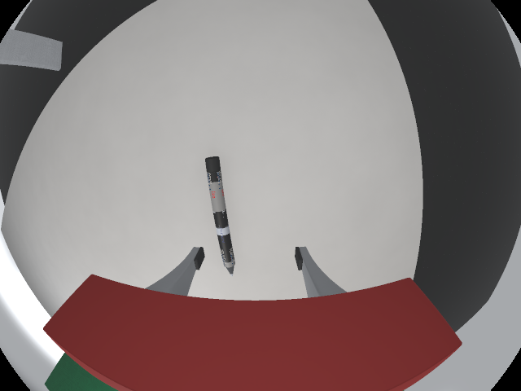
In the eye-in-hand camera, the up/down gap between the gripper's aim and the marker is 11 millimetres up.
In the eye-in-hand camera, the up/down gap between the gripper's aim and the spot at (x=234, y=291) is 107 millimetres down.
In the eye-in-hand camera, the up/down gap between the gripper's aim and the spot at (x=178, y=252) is 49 millimetres down.
